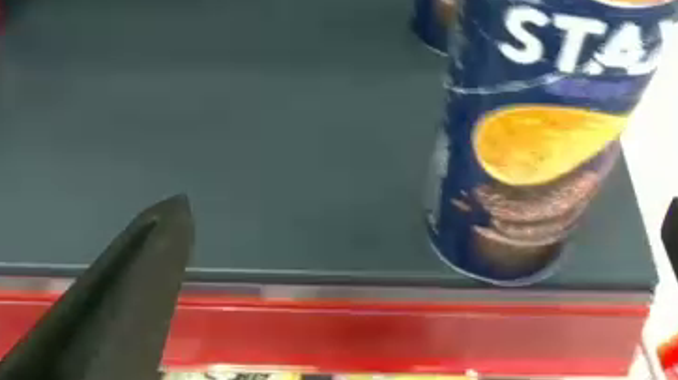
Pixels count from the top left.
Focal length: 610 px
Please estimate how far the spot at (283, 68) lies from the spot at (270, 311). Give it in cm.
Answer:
Around 13.9 cm.
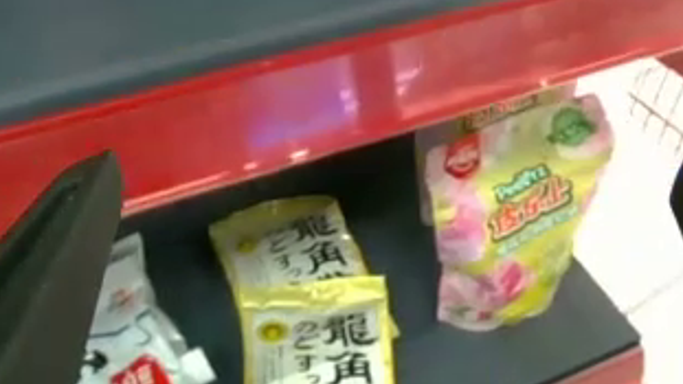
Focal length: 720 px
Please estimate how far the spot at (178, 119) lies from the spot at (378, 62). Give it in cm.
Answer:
Around 7.6 cm.
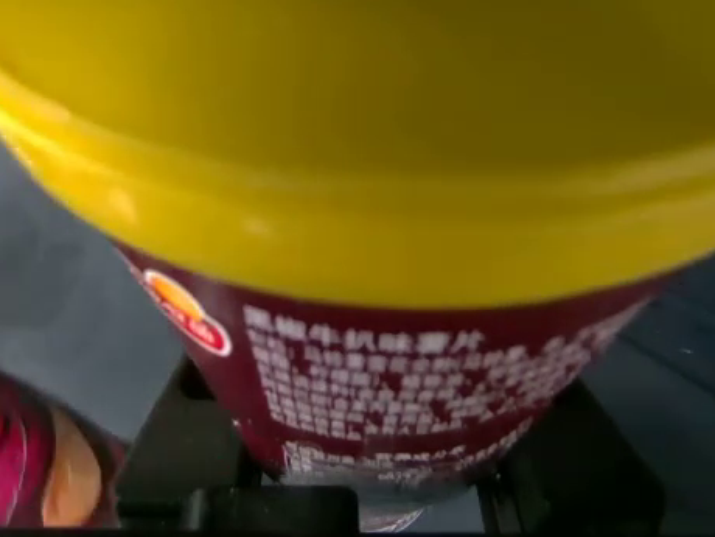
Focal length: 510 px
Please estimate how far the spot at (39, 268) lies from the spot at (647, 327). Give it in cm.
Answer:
Around 37.3 cm.
